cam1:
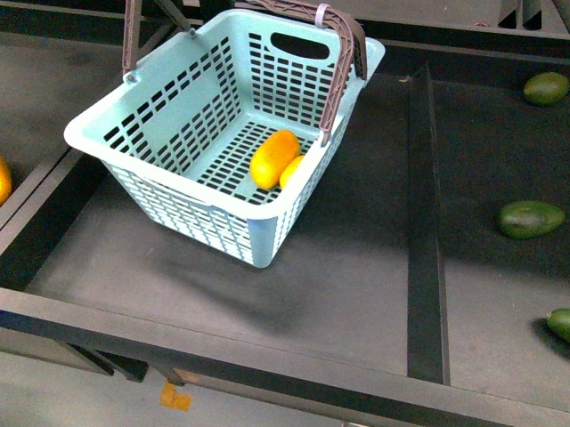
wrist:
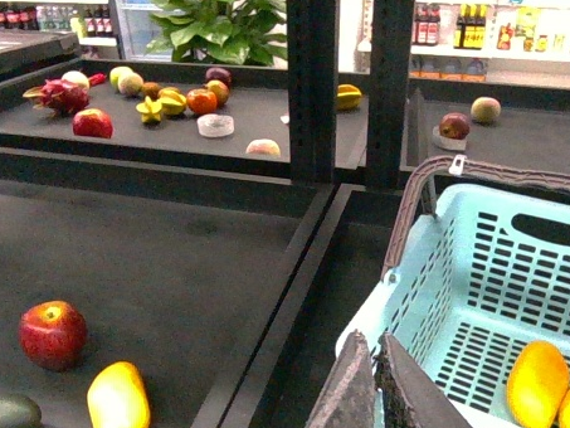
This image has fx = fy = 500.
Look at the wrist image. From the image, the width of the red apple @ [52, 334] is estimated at 80 millimeters.
